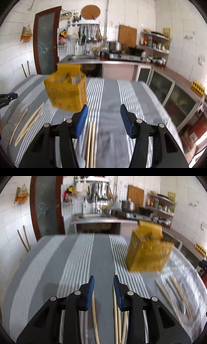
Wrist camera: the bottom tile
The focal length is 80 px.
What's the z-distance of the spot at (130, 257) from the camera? 10.9 in
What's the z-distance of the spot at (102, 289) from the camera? 8.7 in
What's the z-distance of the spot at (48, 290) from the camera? 7.6 in
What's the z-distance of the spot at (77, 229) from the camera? 38.3 in
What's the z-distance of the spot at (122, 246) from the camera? 16.0 in
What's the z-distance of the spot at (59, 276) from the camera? 9.3 in
